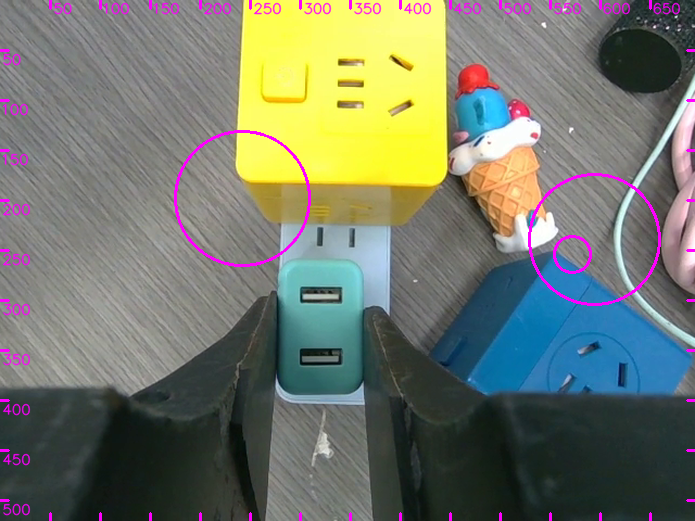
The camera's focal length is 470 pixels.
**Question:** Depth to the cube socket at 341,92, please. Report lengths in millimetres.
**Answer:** 131

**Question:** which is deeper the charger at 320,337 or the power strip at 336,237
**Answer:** power strip

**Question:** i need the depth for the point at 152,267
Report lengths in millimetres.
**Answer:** 206

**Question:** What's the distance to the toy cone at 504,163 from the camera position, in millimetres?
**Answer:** 190

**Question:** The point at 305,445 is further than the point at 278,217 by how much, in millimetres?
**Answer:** 28

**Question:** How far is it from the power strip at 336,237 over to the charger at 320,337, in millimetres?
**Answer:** 59

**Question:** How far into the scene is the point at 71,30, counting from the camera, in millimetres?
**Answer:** 218

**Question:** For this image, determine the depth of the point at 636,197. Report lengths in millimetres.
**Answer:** 229

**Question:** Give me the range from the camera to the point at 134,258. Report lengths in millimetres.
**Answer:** 206

